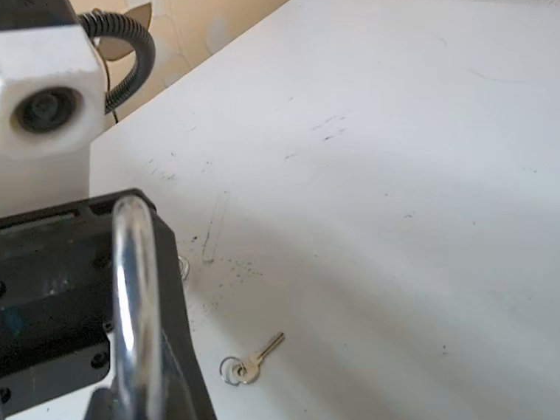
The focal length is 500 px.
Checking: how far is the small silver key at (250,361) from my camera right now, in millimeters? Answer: It's roughly 363mm from the lens.
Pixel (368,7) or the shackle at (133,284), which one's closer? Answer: That would be the shackle at (133,284).
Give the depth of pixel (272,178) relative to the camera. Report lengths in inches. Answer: It's 19.5in away.
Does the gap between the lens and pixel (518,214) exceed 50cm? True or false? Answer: False
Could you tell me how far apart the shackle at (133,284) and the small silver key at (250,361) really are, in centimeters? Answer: roughly 29.3cm
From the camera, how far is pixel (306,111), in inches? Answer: It's 22.1in away.
